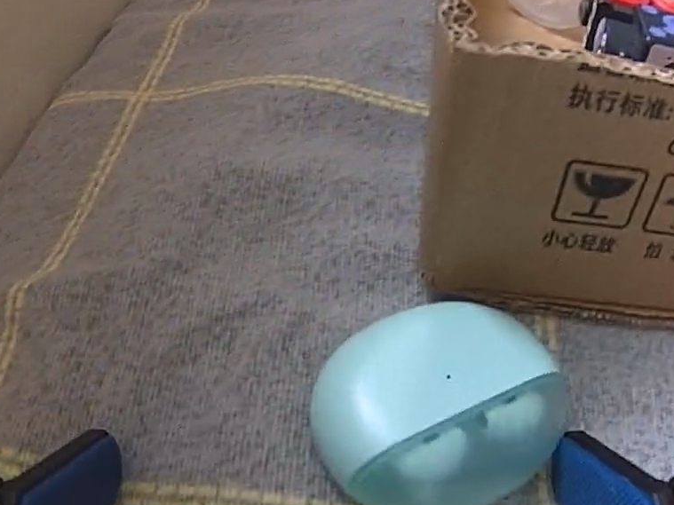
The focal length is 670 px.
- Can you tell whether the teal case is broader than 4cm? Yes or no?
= yes
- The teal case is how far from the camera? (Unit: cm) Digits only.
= 13.1
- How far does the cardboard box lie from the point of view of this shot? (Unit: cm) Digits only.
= 14.4
